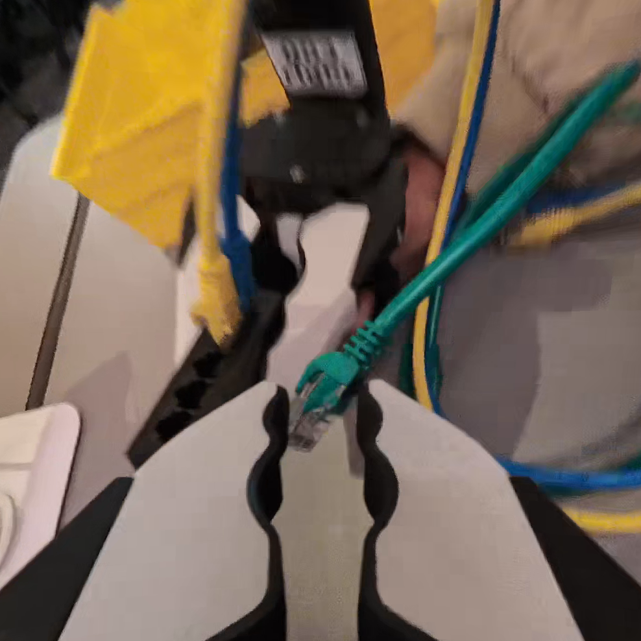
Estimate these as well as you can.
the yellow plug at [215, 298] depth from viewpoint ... 0.172 metres
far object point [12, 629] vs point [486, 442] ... Point [486, 442]
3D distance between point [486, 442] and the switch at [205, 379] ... 0.164 metres
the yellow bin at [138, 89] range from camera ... 0.555 metres
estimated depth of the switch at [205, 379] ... 0.169 metres
